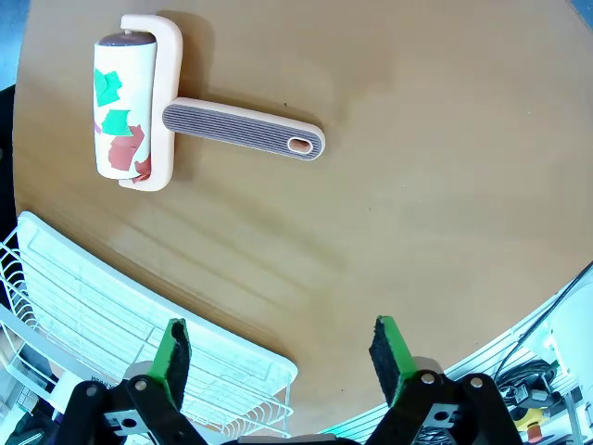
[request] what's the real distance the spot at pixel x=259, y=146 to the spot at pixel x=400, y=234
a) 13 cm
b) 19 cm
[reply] a
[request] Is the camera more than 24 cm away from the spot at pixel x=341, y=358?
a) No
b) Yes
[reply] b
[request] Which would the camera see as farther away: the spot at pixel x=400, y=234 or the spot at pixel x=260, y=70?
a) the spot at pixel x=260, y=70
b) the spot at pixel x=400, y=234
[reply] b
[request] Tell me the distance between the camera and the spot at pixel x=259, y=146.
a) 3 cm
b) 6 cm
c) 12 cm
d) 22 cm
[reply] d
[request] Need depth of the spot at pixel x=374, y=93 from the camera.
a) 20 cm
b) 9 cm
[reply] a
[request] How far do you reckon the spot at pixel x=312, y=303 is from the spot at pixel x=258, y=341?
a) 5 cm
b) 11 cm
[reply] b
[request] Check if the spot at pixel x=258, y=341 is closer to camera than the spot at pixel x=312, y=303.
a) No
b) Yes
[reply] a
